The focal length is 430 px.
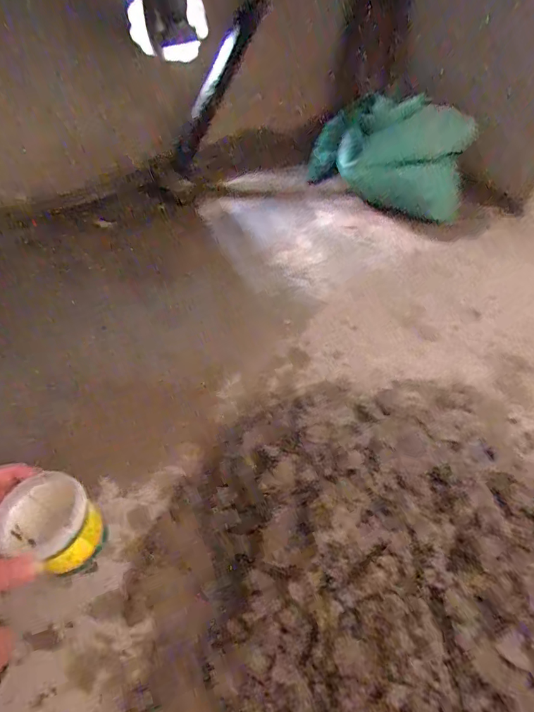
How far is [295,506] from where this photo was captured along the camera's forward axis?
19.60 inches

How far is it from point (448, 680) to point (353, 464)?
0.212 metres

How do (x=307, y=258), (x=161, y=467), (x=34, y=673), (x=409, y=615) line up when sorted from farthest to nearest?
(x=307, y=258) > (x=161, y=467) > (x=34, y=673) > (x=409, y=615)

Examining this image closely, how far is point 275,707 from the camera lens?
403mm

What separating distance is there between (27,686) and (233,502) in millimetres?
282

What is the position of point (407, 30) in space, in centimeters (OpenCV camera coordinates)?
(23.2, -53.9, 71.7)

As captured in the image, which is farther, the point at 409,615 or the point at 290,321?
the point at 290,321

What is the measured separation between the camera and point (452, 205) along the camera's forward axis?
89.6cm

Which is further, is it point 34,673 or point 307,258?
point 307,258

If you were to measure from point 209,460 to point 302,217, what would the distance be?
0.563m

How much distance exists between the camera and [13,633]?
18.80 inches

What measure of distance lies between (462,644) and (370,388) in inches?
13.38

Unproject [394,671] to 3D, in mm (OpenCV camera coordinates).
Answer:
(116, 286, 394)

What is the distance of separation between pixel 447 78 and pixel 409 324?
1.460ft

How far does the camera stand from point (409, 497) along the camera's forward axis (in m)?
0.487

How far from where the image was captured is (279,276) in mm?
810

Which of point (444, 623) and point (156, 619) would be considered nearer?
point (444, 623)

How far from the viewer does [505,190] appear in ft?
2.809

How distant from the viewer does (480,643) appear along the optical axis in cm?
42.3

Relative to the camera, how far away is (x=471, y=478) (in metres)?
0.512

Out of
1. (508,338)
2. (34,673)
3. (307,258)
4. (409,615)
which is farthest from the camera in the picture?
(307,258)

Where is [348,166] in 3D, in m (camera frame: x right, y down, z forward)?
(0.170, -0.392, 0.897)

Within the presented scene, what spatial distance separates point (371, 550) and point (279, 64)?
74.9 cm
